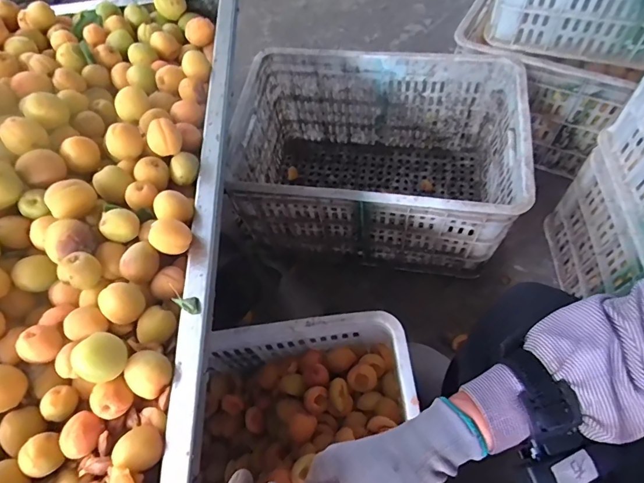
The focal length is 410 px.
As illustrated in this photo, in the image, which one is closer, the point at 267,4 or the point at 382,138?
the point at 382,138

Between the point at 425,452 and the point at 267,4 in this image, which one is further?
the point at 267,4

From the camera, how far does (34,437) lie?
1.139ft

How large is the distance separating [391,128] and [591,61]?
405 mm

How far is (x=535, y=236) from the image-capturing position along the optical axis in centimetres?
88.5

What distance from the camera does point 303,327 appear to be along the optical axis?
57.4 centimetres

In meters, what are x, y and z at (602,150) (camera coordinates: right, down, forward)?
(0.466, -0.151, 0.680)

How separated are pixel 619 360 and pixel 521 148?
0.500 m

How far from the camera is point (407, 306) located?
89.7 cm

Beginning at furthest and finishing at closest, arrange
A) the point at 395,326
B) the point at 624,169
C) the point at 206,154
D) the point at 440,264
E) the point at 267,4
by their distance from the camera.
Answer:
1. the point at 267,4
2. the point at 440,264
3. the point at 624,169
4. the point at 395,326
5. the point at 206,154

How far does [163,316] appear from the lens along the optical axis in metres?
0.396

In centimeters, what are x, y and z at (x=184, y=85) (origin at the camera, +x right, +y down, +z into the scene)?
(-18.5, -21.0, 55.2)

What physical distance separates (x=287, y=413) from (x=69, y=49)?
1.914 feet

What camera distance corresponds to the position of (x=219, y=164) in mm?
490

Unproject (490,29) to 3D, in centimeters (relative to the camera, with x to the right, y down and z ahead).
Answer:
(33.9, -42.5, 82.2)

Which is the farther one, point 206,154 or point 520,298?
point 520,298

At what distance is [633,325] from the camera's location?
11.10 inches

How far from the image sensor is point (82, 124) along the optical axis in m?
0.518

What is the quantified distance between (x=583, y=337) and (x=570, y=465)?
0.092m

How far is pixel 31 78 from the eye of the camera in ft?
1.730

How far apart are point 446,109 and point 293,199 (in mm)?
440

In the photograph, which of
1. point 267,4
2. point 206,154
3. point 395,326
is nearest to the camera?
point 206,154

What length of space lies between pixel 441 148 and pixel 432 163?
0.041 meters
